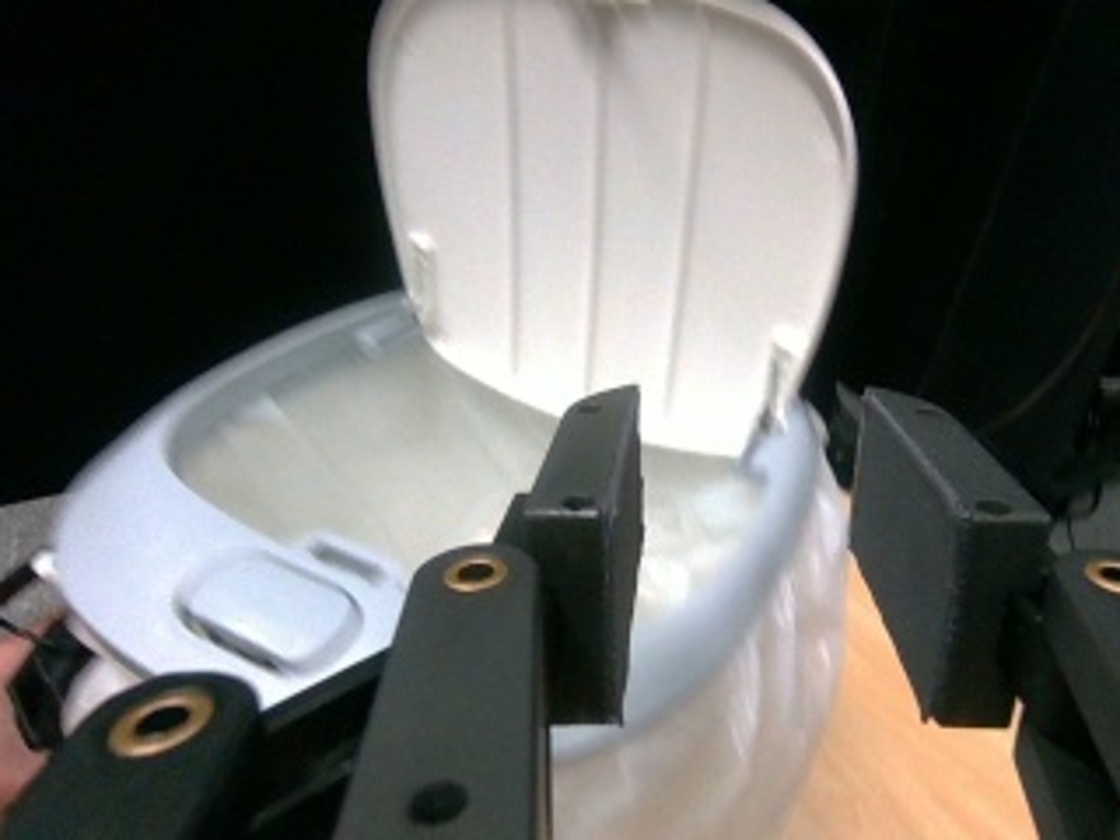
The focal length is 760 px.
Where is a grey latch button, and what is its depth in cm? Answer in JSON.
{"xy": [267, 610], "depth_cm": 16.5}
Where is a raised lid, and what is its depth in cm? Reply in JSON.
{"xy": [617, 194], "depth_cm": 24.8}
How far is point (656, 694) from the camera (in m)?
0.165
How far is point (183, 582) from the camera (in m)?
0.170
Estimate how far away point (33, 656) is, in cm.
31.7
